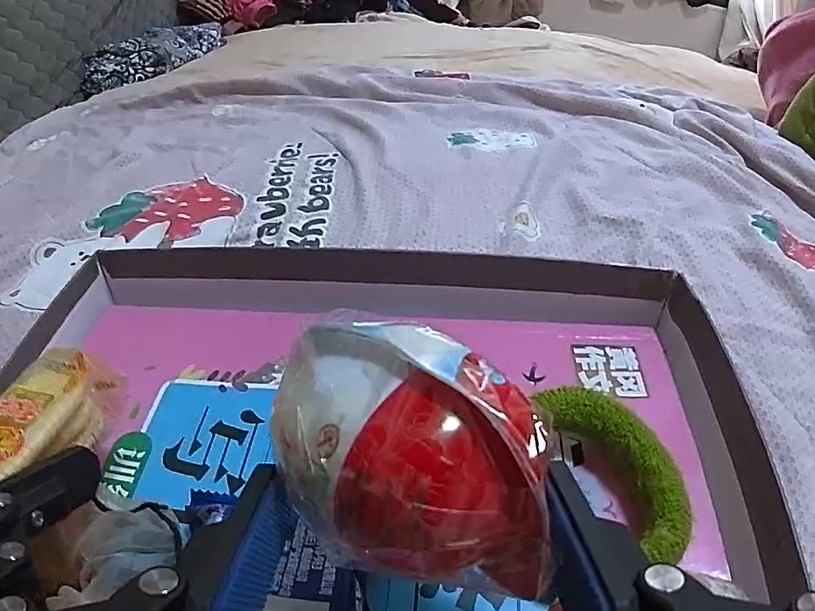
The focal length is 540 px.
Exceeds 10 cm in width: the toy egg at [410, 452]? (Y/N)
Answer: N
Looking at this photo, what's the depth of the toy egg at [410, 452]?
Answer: The toy egg at [410, 452] sits about 3.6 in away.
